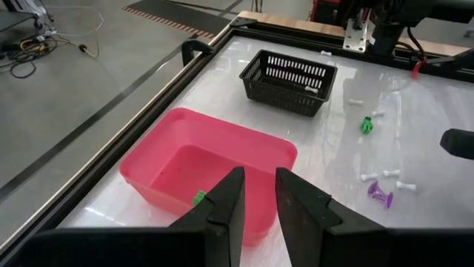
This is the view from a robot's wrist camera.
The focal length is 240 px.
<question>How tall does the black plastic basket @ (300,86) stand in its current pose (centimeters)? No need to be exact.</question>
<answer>It's 5 cm tall.</answer>
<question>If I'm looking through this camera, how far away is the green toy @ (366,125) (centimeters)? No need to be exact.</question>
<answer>40 cm or so.</answer>
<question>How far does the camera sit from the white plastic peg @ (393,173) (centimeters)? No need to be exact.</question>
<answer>About 35 cm.</answer>
